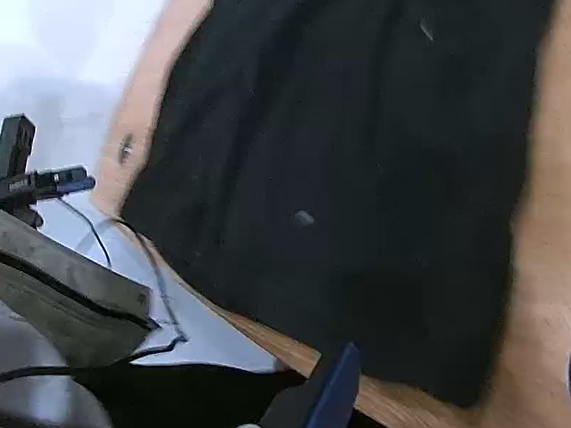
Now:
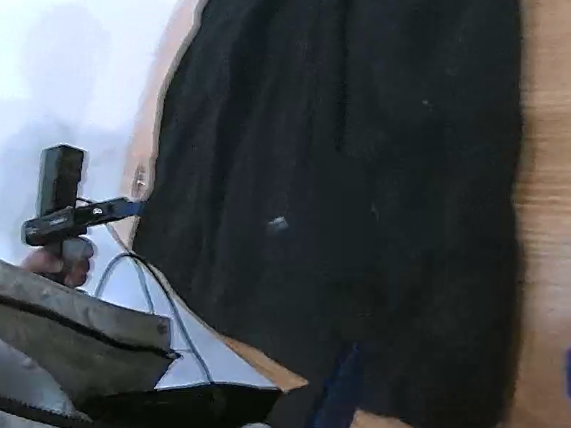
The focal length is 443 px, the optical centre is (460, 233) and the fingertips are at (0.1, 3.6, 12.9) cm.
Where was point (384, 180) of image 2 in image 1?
[406, 198]
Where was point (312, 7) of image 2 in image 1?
[347, 29]
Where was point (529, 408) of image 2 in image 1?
[507, 384]
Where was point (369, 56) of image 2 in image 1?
[401, 88]
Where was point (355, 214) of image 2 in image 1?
[376, 221]
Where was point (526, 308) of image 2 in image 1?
[512, 307]
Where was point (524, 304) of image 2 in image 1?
[511, 305]
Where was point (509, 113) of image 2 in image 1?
[516, 163]
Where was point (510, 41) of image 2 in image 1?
[524, 101]
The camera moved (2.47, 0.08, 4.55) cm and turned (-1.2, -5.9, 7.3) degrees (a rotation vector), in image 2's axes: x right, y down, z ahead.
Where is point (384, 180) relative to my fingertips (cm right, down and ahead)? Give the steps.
Same point in image 1: (406, 198)
Lens distortion: small
With the camera's turn undone = (406, 198) rotated by (1.2, 5.9, -7.3) degrees = (447, 193)
Disparity in x = 447 - 384 = 63 px
Pixels from centre = 447 - 460 = -13 px
Depth = (focal length * move right - pixels from centre * move ahead) / disparity = (443 * 2.47 - (-13) * 4.55) / 63 = (1094.21 - (-59.15)) / 63 = 1153.36 / 63 = 18.3 cm
Right of the camera = (x - centre x) * depth / focal length = (384 - 460) * 18.3 / 443 = -3.1 cm
Down from the camera = (y - centre y) * depth / focal length = (180 - 233) * 18.3 / 443 = -2.2 cm
Offset = (right, down, depth) - fingertips = (-3.1, -2.2, 18.3) - (0.1, 3.6, 12.9) = (-3.2, -5.8, 5.4) cm
Would closing now pinch that exact spot? no
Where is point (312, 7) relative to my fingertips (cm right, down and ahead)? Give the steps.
Same point in image 1: (347, 29)
Lens distortion: too large to triangulate
Depth: about 25.9 cm
Right of the camera: about -9.9 cm
Down from the camera: about -15.3 cm
Offset = (right, down, depth) - fingertips = (-9.9, -15.3, 25.9) - (0.1, 3.6, 12.9) = (-10.0, -18.9, 13.0) cm
Would closing now pinch that exact spot? no
